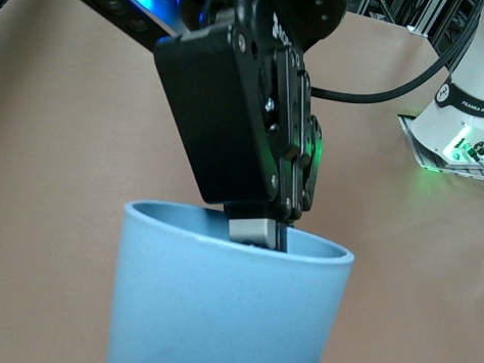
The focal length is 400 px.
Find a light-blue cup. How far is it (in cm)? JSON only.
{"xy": [220, 328], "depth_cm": 12.5}
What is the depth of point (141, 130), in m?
0.697
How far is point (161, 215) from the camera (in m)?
0.176
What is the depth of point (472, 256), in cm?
70.6
